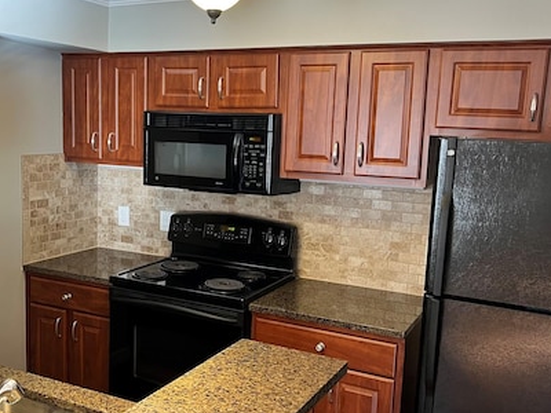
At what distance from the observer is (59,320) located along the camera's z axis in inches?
130

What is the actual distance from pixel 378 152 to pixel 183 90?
1036 millimetres

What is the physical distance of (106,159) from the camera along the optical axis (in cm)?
340

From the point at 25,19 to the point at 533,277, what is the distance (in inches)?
92.1

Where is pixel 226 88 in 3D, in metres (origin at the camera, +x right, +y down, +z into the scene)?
(-0.24, -0.58, 3.05)

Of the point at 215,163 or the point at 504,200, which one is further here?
the point at 215,163

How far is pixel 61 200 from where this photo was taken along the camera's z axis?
3.54m

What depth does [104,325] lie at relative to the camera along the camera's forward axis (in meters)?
3.17

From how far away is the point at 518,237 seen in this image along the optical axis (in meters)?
2.07

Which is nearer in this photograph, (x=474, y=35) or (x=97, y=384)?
(x=474, y=35)

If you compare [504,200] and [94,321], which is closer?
[504,200]

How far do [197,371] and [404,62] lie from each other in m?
1.77

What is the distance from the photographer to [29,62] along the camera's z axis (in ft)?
10.6

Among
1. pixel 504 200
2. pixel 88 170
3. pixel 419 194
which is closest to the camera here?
pixel 504 200

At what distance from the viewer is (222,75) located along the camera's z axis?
120 inches

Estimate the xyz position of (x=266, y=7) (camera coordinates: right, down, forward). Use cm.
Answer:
(-4, -92, 289)

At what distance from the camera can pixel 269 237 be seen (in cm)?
331

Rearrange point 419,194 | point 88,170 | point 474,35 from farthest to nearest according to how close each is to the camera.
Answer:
point 88,170
point 419,194
point 474,35

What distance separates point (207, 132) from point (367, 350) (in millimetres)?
1258

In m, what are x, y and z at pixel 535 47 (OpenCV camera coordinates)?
(1.00, -0.61, 2.52)

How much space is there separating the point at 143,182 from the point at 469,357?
1.83 meters

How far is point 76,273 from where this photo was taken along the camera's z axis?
3240 mm

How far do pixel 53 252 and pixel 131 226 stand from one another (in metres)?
0.49
